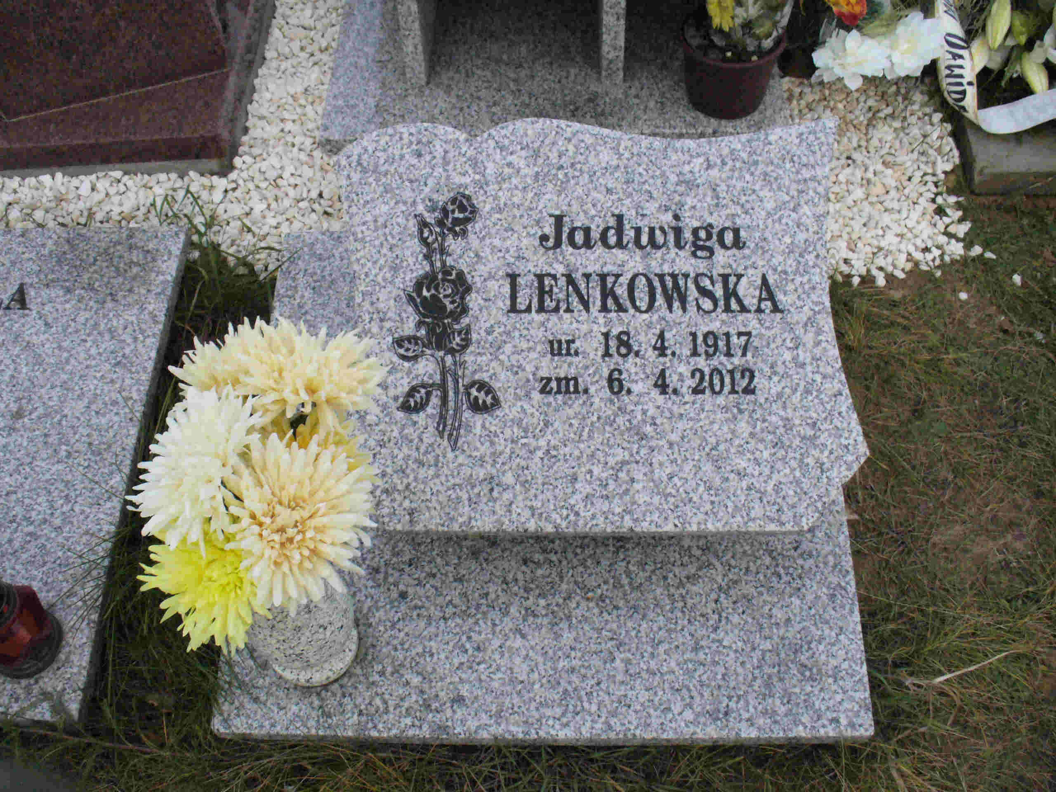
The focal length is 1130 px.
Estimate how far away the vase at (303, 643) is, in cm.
128.4
